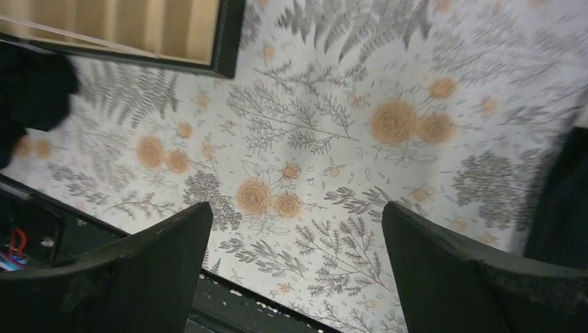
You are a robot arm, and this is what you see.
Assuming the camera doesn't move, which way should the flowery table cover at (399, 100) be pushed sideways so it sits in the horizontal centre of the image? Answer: Left.
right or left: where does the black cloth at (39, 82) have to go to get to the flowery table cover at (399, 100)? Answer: Right.
